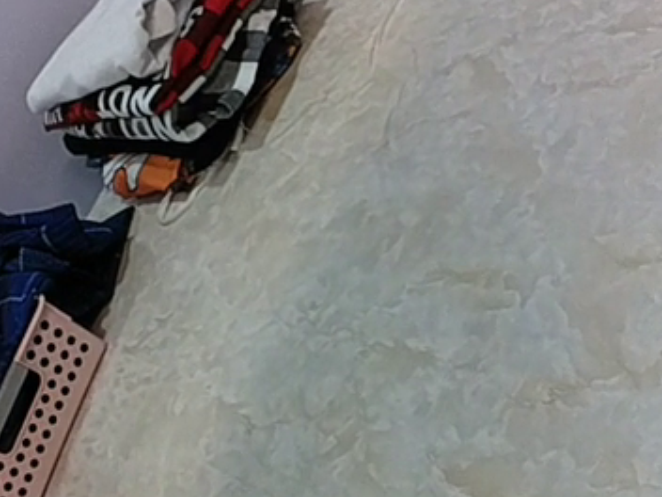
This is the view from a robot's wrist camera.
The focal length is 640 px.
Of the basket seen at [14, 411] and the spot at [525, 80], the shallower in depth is the spot at [525, 80].
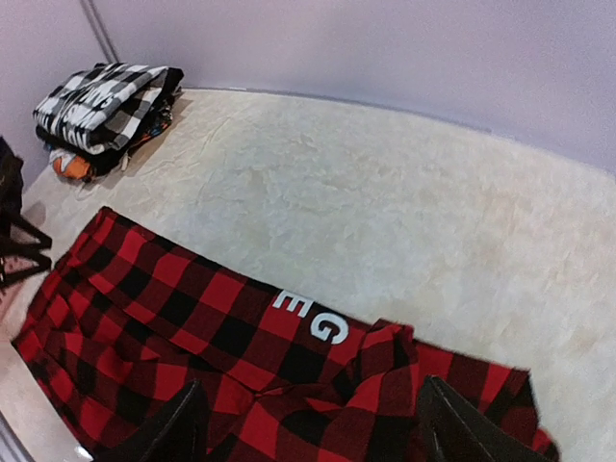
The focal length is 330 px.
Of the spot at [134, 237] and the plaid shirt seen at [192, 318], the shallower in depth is the plaid shirt seen at [192, 318].
